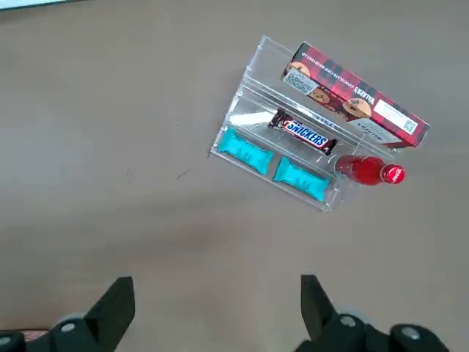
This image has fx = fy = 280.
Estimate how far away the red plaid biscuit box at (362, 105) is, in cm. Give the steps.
Physical size ≈ 23.8 cm
Edge pixels: (291, 59), (419, 143)
Size in pixels = sqrt((419 - 291)^2 + (143 - 59)^2) = 153 px
Depth = focal length * physical size / size in pixels = 280 * 23.8 / 153 = 43.6 cm
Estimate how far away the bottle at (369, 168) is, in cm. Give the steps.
Physical size ≈ 4.8 cm
Edge pixels: (368, 184), (370, 156)
Size in pixels = sqrt((370 - 368)^2 + (184 - 156)^2) = 28 px
Depth = focal length * physical size / size in pixels = 280 * 4.8 / 28 = 48.0 cm
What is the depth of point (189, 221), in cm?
68.4
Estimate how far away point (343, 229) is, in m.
0.695
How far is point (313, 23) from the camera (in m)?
0.646
